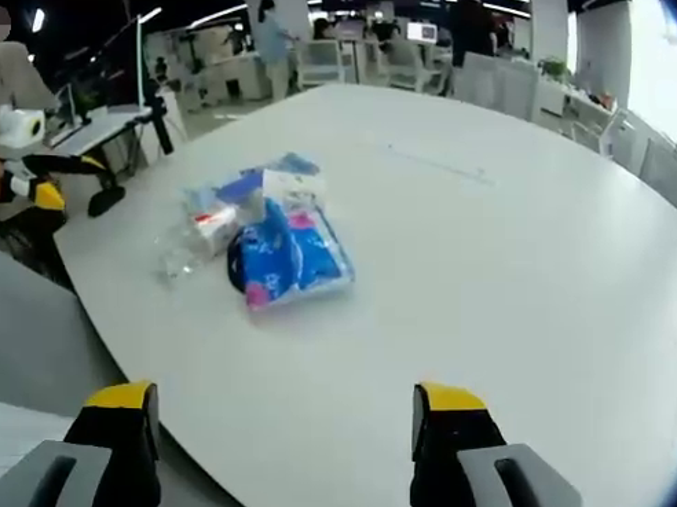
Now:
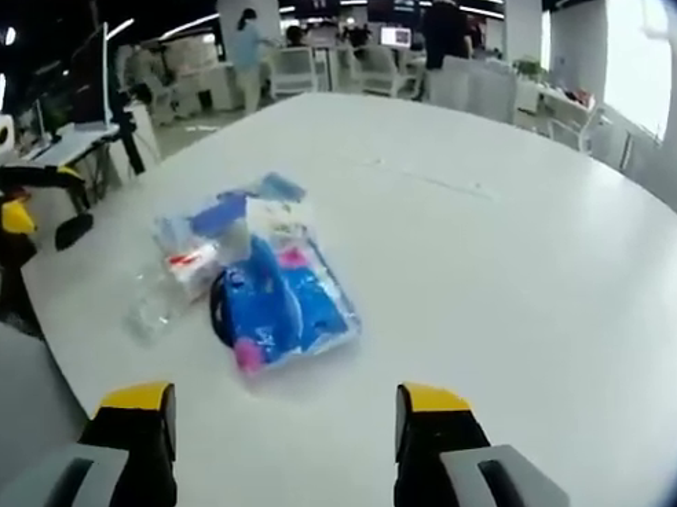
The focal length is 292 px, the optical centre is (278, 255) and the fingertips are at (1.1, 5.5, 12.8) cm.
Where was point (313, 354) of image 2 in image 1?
[309, 292]
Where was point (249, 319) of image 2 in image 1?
[259, 268]
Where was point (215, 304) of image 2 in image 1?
[231, 258]
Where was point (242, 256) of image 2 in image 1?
[258, 219]
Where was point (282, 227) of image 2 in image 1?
[293, 194]
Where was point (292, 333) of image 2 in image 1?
[293, 274]
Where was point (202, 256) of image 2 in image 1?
[224, 216]
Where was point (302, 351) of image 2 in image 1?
[299, 287]
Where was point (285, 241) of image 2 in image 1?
[296, 206]
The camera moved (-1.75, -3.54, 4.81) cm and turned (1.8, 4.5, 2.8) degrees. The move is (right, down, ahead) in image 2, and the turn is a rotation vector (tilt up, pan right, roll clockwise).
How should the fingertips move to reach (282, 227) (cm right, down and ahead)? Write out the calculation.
Same point in image 1: (293, 194)
Lens distortion: small
Without the rotation = (293, 194) rotated by (-1.8, -4.5, -2.8) degrees = (267, 203)
Disparity in y = 203 - 227 = -24 px
Pixels from centre = 203 - 255 = -52 px
Depth = (focal length × move down - pixels from centre × move ahead) / disparity = (292 × (-3.54) - (-52) × 4.81) / (-24) = (-1033.68 - (-250.12)) / (-24) = -783.56 / (-24) = 32.6 cm
Right of the camera = (x - centre x) × depth / focal length = (282 - 278) × 32.6 / 292 = 0.4 cm
Down from the camera = (y - centre y) × depth / focal length = (227 - 255) × 32.6 / 292 = -3.1 cm
Offset = (right, down, depth) - fingertips = (0.4, -3.1, 32.6) - (1.1, 5.5, 12.8) = (-0.7, -8.6, 19.8) cm
If I closed now, would that point be between the fingertips? no
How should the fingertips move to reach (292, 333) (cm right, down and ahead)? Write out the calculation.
Same point in image 1: (293, 274)
Lens distortion: small
Without the rotation = (293, 274) rotated by (-1.8, -4.5, -2.8) degrees = (271, 283)
Disparity in y = 283 - 333 = -50 px
Pixels from centre = 283 - 255 = 28 px
Depth = (focal length × move down - pixels from centre × move ahead) / disparity = (292 × (-3.54) - 28 × 4.81) / (-50) = (-1033.68 - 134.68) / (-50) = -1168.36 / (-50) = 23.4 cm
Right of the camera ≈ 1.1 cm
Down from the camera ≈ 6.5 cm
Offset = (right, down, depth) - fingertips = (1.1, 6.5, 23.4) - (1.1, 5.5, 12.8) = (0.0, 1.0, 10.6) cm
If I closed now, would that point be between the fingertips? no
